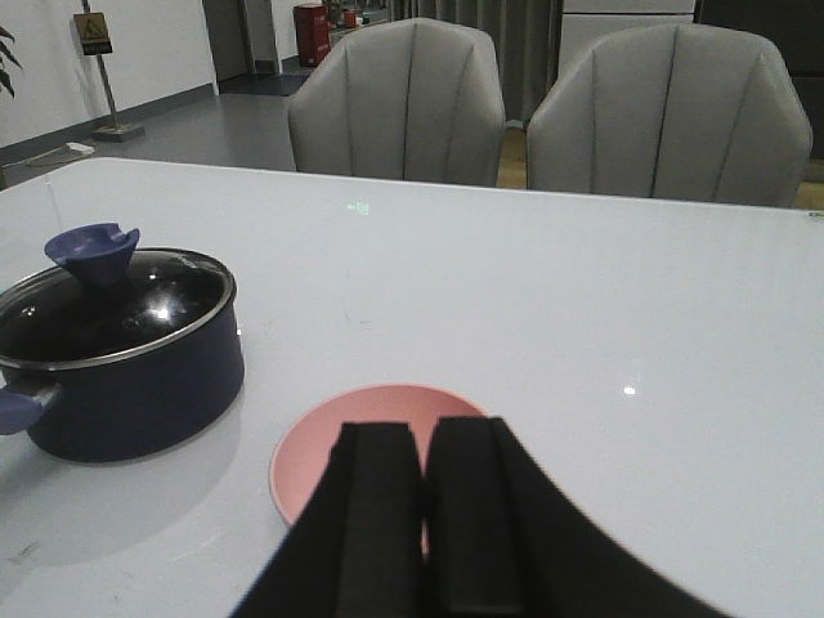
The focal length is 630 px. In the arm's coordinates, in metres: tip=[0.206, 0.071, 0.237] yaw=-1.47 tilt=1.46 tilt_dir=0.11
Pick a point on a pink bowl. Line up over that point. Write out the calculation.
Pink bowl: at (301, 453)
Going straight down, the gripper lands at: (424, 468)
Error right in the picture ~ -0.082 m
Error up in the picture ~ 0.203 m
Picture right, in the arm's axes = (cos(yaw), sin(yaw)) = (cos(-1.47), sin(-1.47)) = (0.101, -0.995)
Picture up, in the arm's axes = (-sin(yaw), cos(yaw)) = (0.995, 0.101)
Move = error right * picture right + error up * picture up = -0.082 * (0.101, -0.995) + 0.203 * (0.995, 0.101) = (0.194, 0.102) m
Goal = tip + move = (0.206, 0.071) + (0.194, 0.102) = (0.400, 0.173) m
Distance to move = sqrt(0.194**2 + 0.102**2) = 0.219 m
Lined up already (within 0.02 m)? 0.219 >= 0.02, so no
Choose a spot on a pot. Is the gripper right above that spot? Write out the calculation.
Pot: at (121, 361)
Going straight down, the gripper lands at: (424, 468)
Error right in the picture ~ -0.194 m
Error up in the picture ~ 0.246 m
Picture right, in the arm's axes = (cos(yaw), sin(yaw)) = (cos(-1.47), sin(-1.47)) = (0.101, -0.995)
Picture up, in the arm's axes = (-sin(yaw), cos(yaw)) = (0.995, 0.101)
Move = error right * picture right + error up * picture up = -0.194 * (0.101, -0.995) + 0.246 * (0.995, 0.101) = (0.225, 0.218) m
Goal = tip + move = (0.206, 0.071) + (0.225, 0.218) = (0.431, 0.289) m
Distance to move = sqrt(0.225**2 + 0.218**2) = 0.313 m
Lined up (within 0.02 m)? 0.313 >= 0.02, so no
